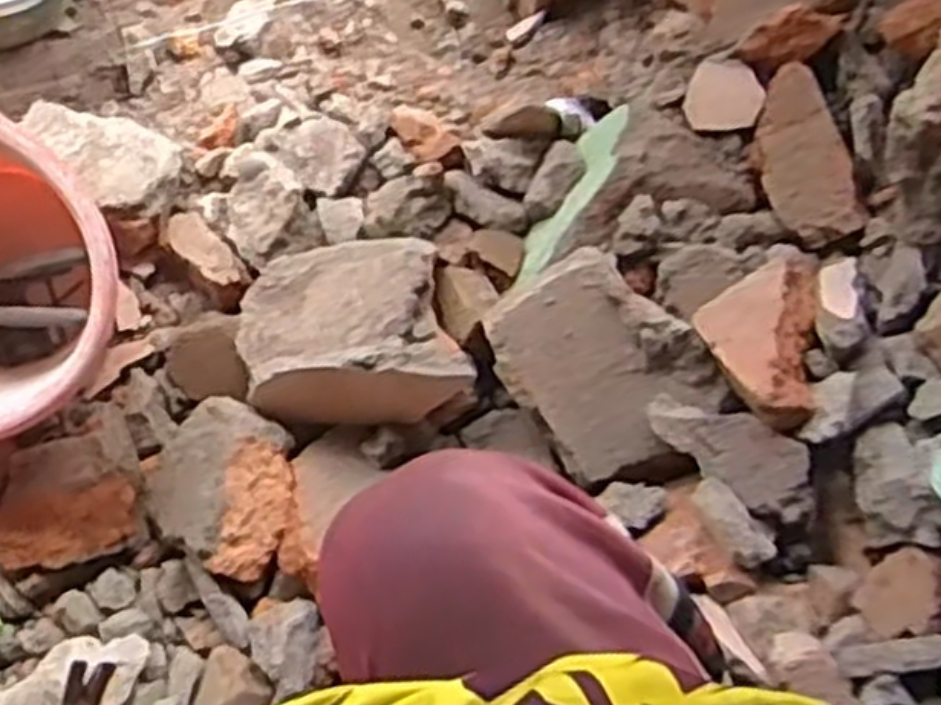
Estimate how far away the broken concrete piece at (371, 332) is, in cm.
85.3
